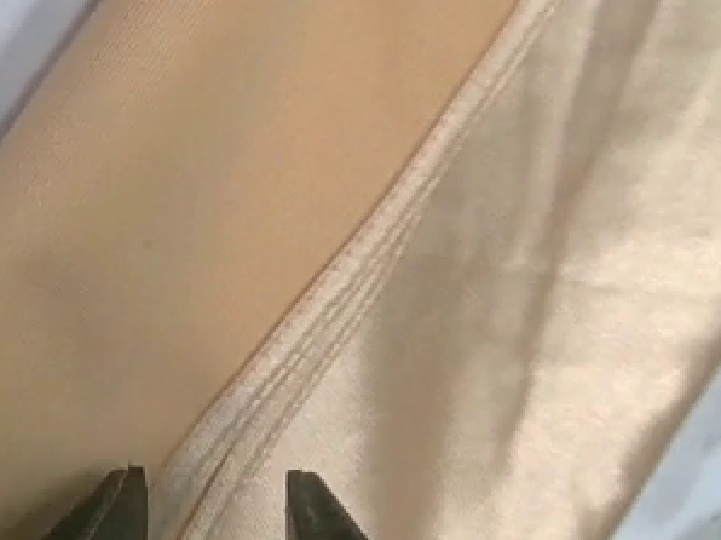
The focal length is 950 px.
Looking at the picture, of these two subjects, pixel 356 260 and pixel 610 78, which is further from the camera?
pixel 610 78

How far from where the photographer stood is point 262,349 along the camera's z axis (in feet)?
0.543

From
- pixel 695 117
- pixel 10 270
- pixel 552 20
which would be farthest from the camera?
pixel 695 117

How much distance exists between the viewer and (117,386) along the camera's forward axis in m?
0.149

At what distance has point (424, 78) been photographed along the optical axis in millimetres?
174

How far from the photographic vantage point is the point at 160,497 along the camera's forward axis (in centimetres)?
15.9

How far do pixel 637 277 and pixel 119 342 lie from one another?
130 millimetres

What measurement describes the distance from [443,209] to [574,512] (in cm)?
8.6

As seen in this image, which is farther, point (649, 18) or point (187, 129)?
point (649, 18)

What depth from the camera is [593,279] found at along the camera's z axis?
0.220m

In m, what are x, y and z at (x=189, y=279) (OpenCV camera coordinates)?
(-0.028, 0.002, 0.152)

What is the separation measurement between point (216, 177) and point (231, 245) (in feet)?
0.039

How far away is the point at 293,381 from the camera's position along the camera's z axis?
0.558 ft

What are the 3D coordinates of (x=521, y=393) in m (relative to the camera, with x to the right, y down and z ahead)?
(0.035, 0.027, 0.212)

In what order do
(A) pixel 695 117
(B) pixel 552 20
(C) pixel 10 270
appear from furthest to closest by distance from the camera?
1. (A) pixel 695 117
2. (B) pixel 552 20
3. (C) pixel 10 270

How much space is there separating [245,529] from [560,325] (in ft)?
0.280

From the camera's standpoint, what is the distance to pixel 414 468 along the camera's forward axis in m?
0.194

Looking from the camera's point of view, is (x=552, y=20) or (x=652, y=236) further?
(x=652, y=236)

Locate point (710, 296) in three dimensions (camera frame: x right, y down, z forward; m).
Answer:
(0.085, 0.007, 0.245)

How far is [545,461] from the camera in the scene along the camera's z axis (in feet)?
0.714

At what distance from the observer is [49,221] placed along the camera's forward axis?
5.28 inches

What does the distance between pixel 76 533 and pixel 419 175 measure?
0.316ft

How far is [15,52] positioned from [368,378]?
8.7 centimetres
